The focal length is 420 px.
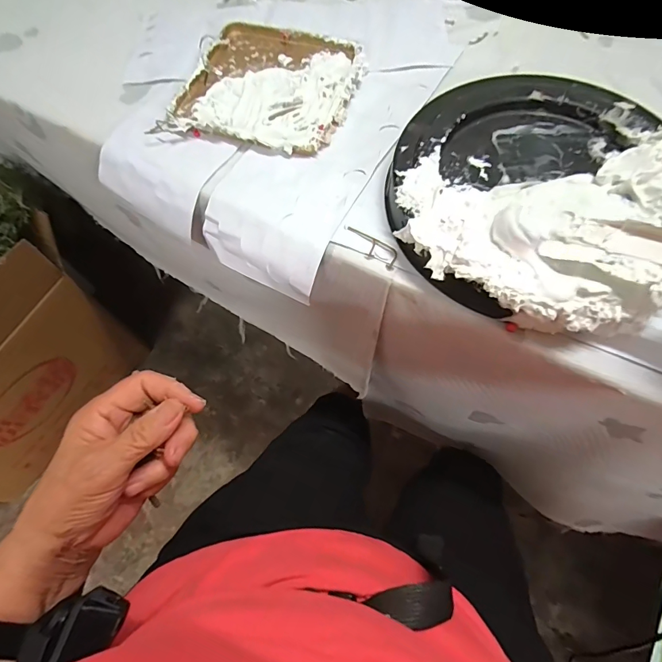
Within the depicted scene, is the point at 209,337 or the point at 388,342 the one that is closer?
the point at 388,342

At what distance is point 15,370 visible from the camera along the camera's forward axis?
80.2 cm

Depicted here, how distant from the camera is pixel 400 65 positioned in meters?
0.526

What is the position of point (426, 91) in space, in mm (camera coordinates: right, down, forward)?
(114, -287, 500)

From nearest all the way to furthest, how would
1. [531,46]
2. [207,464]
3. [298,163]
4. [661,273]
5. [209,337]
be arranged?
[661,273] < [298,163] < [531,46] < [207,464] < [209,337]

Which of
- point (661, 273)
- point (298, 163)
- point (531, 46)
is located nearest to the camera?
point (661, 273)

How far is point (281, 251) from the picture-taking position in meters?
0.431

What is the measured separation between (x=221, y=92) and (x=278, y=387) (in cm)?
71.0

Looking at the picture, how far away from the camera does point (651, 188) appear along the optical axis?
0.377 m

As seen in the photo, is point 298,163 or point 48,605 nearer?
point 48,605

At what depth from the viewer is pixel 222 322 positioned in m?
1.195

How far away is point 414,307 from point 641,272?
184 millimetres

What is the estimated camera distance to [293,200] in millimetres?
434

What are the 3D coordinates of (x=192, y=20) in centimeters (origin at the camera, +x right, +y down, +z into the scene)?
(-18.8, -42.2, 56.8)

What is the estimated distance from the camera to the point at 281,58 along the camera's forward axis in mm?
531

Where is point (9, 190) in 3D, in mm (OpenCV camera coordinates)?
(-540, -236, 703)

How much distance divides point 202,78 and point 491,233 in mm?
412

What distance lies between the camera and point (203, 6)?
583 mm

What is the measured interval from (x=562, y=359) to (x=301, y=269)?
0.254 metres

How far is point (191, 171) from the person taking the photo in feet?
1.522

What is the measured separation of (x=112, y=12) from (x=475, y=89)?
0.555m

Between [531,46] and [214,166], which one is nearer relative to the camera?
[214,166]

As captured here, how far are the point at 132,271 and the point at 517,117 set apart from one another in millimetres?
901
